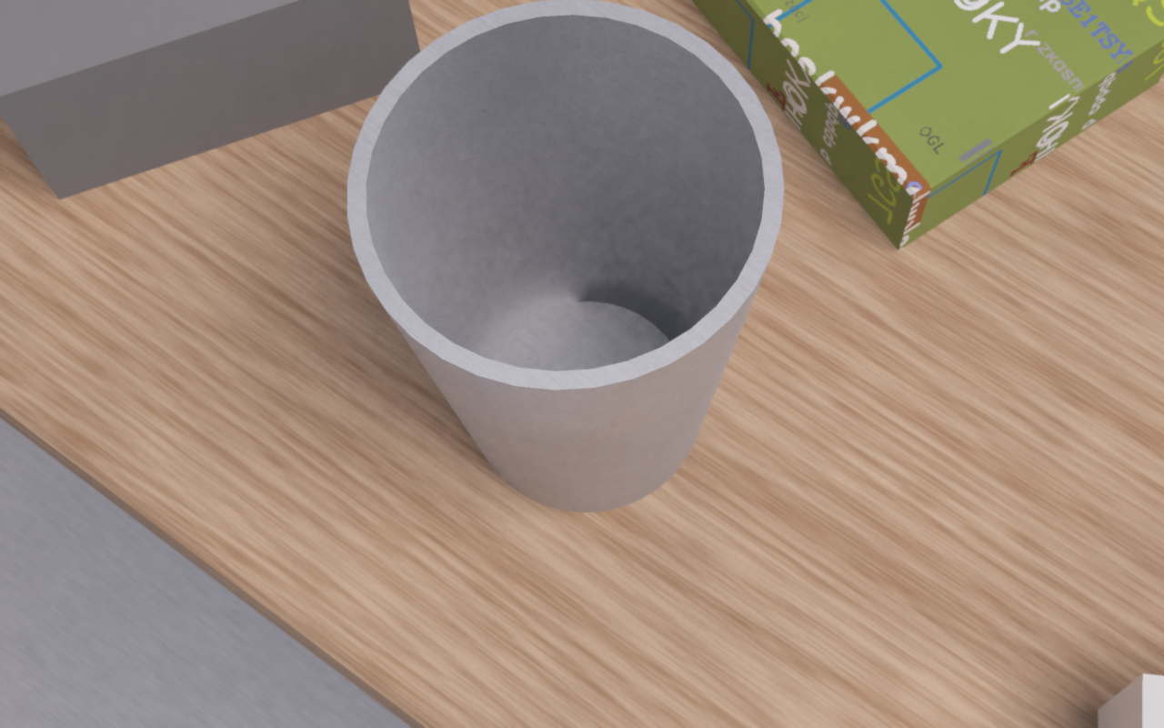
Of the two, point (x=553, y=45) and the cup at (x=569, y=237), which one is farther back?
the cup at (x=569, y=237)
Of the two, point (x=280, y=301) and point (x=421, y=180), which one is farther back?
point (x=280, y=301)
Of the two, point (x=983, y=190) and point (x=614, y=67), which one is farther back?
point (x=983, y=190)
